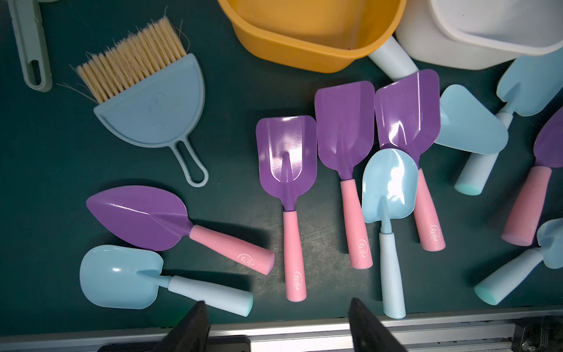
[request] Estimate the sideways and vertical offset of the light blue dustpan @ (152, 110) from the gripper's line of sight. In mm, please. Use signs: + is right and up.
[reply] -138, +61
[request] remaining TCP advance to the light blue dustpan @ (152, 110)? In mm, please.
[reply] 165
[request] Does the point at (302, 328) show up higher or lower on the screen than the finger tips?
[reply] lower
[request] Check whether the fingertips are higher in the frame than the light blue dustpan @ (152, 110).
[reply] no
